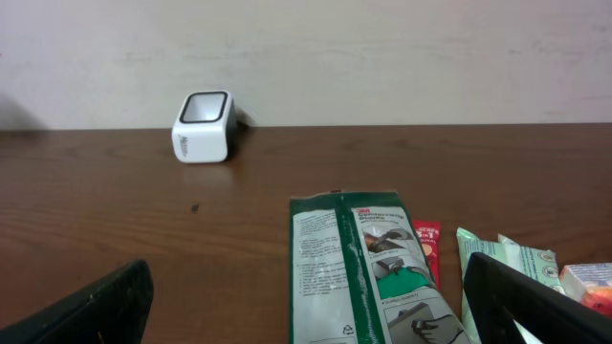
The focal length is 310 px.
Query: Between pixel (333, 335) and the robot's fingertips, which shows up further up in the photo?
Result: The robot's fingertips
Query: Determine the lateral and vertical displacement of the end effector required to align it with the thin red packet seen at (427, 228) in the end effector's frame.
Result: Right by 13.6 centimetres, then down by 12.8 centimetres
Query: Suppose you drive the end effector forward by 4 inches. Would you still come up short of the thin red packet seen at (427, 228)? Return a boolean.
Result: True
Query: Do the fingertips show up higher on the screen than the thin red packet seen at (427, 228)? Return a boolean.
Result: False
